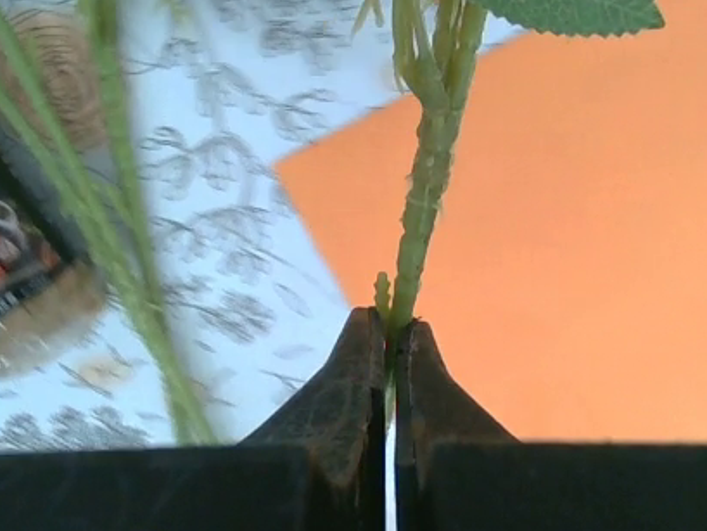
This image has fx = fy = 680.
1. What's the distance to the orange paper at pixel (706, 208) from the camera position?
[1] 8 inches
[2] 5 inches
1
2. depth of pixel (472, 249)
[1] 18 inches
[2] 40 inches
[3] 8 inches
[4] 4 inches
3
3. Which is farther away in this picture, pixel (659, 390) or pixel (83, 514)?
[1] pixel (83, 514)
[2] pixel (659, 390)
2
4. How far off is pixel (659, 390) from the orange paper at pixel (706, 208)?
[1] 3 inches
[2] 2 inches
1
